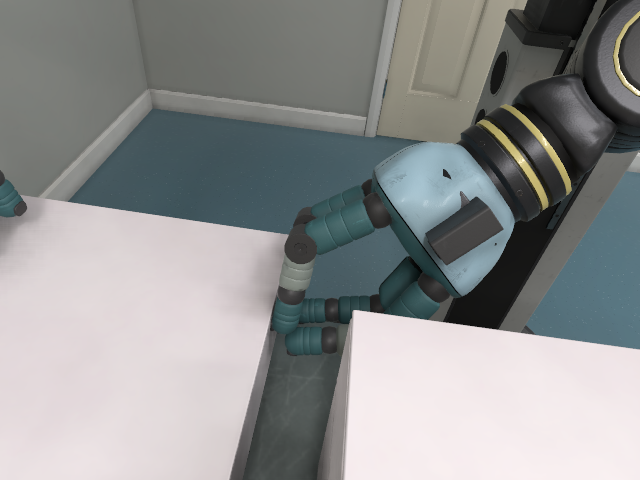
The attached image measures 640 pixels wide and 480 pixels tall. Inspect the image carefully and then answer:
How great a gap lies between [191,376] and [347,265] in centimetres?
128.5

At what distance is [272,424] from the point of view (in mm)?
287

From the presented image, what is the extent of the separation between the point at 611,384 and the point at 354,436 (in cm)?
9.9

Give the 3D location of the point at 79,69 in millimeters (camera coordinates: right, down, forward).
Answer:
(-883, -626, 1594)

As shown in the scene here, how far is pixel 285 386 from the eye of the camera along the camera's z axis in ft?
1.011

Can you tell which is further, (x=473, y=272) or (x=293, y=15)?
(x=293, y=15)

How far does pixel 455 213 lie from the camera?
21.1 cm

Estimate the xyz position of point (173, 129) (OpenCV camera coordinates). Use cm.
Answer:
(-69.9, -52.7, 207.3)

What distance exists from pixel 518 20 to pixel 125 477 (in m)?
0.631

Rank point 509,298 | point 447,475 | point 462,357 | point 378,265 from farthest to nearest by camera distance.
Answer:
point 378,265
point 509,298
point 462,357
point 447,475

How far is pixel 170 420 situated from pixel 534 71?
57.2 centimetres

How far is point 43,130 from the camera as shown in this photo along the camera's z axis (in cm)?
144.7

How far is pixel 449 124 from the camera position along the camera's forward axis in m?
2.124

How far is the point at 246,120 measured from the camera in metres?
2.203

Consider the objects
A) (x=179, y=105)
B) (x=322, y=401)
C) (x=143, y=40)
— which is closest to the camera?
(x=322, y=401)

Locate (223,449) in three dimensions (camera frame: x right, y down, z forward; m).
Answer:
(-0.042, 0.092, 0.191)

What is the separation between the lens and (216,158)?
6.291ft

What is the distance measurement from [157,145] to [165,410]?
76.32 inches

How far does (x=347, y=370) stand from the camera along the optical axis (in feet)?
0.515

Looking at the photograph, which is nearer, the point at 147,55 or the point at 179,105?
the point at 147,55

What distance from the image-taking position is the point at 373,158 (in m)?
2.040

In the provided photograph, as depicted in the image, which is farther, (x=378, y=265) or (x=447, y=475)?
(x=378, y=265)

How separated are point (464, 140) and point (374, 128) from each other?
2.007 meters
